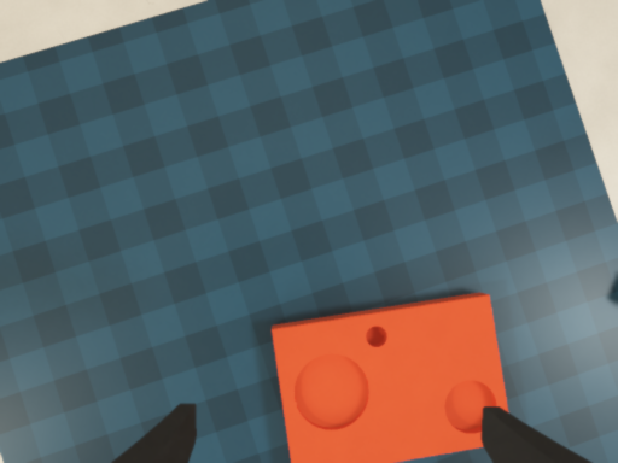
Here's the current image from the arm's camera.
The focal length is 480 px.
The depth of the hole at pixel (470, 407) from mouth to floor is 5 millimeters.
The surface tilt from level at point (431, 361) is 0°.
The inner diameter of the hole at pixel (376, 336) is 10 millimeters.
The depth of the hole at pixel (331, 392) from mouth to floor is 4 millimeters.
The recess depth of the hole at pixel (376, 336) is 7 millimeters.
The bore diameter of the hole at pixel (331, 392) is 36 millimeters.
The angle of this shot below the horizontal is 87°.
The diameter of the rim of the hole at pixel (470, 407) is 26 millimeters.
